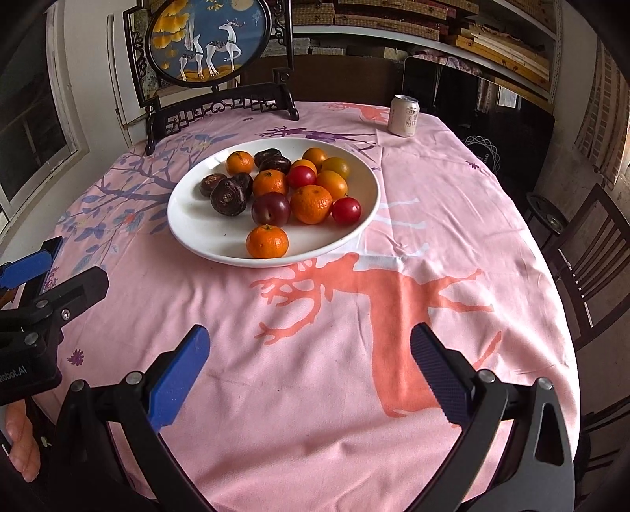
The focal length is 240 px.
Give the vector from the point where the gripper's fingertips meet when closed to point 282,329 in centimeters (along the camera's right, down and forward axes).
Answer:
(-2.5, 2.2, 6.1)

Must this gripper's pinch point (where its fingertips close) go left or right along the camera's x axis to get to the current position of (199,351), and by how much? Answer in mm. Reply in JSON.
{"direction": "left", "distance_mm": 53}

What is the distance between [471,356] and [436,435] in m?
0.08

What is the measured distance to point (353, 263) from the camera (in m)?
0.24

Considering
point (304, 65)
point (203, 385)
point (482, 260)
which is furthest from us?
point (304, 65)

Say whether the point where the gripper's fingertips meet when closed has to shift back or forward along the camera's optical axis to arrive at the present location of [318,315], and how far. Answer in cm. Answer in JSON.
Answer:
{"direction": "forward", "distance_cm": 7.1}

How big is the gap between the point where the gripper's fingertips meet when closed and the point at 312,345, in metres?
0.06

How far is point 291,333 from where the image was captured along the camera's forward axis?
190 mm

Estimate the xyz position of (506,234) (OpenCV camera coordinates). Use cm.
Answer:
(26.9, -3.2, 25.4)

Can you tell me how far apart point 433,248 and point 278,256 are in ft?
0.55

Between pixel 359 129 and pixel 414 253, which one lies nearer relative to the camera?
pixel 414 253

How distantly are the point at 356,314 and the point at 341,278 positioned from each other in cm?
3.9

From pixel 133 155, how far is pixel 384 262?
2.071 feet

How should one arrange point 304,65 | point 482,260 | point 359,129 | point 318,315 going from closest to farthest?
point 318,315 → point 482,260 → point 359,129 → point 304,65

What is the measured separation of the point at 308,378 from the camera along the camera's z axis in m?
0.17

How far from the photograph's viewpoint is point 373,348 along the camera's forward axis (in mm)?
180

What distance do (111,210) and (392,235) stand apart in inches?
17.60

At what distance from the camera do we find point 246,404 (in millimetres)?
150

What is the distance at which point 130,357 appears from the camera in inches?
6.39

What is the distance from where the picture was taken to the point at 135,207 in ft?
1.01

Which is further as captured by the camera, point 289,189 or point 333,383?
point 289,189

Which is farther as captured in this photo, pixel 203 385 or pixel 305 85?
pixel 305 85

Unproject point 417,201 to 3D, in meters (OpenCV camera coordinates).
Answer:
(0.141, -0.075, 0.298)

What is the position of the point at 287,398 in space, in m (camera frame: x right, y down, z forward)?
(-0.018, 0.103, 0.155)

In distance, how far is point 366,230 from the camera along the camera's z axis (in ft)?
0.86

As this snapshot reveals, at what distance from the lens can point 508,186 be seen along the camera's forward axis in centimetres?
100.6

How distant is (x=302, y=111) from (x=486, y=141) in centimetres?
101.5
